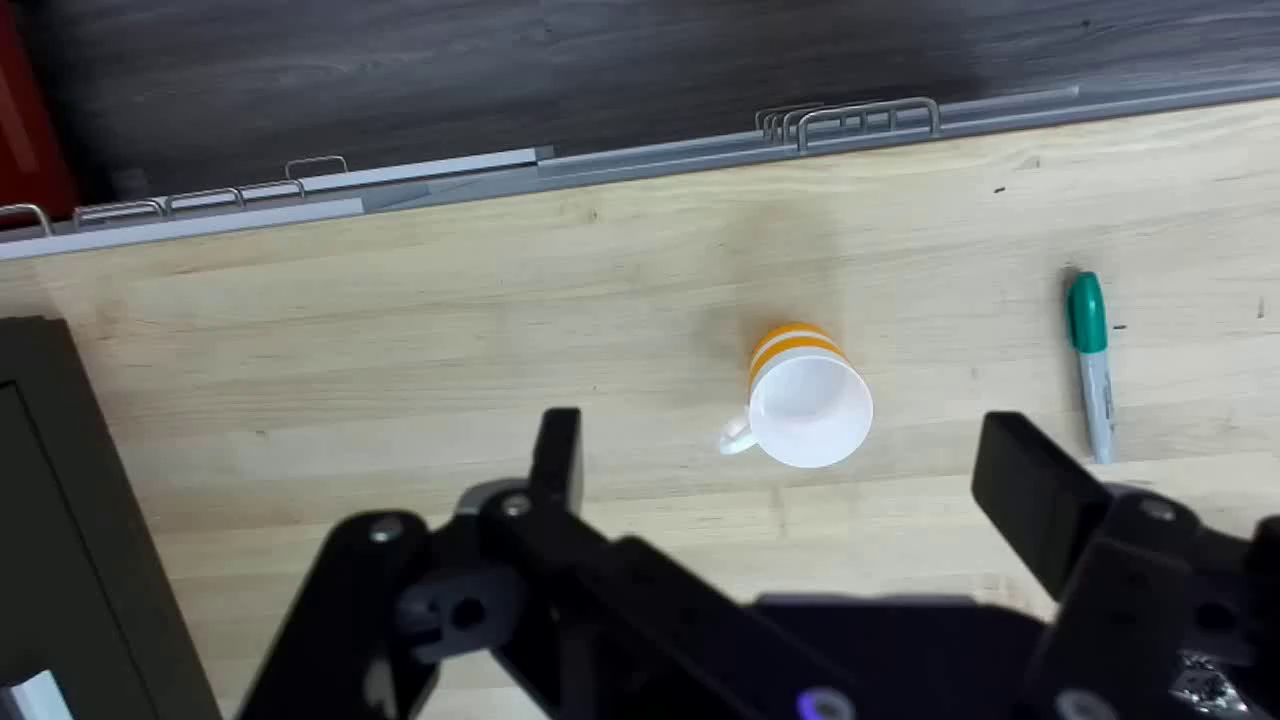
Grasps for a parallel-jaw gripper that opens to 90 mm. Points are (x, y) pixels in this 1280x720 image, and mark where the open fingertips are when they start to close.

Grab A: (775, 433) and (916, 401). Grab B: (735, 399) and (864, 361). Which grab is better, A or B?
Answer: B

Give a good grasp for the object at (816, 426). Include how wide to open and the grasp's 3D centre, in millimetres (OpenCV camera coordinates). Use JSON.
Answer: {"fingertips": [[733, 396], [874, 384]], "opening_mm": 90, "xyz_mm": [103, 19, 474]}

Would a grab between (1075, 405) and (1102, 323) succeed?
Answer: No

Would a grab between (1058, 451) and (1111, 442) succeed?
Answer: No

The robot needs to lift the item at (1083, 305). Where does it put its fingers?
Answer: [[1061, 378], [1118, 363]]

